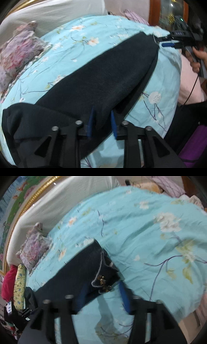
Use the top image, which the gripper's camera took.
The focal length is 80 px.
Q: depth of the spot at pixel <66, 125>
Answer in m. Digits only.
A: 0.109
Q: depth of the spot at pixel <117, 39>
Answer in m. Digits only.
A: 0.275
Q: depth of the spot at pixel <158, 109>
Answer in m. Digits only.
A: 0.130
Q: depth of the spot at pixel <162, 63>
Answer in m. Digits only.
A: 0.188
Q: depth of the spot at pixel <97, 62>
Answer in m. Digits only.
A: 0.184
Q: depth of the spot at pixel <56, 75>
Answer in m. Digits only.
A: 0.213
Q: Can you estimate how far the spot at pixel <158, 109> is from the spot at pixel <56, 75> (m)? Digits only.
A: 0.281
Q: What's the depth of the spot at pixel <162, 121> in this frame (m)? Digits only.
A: 0.116
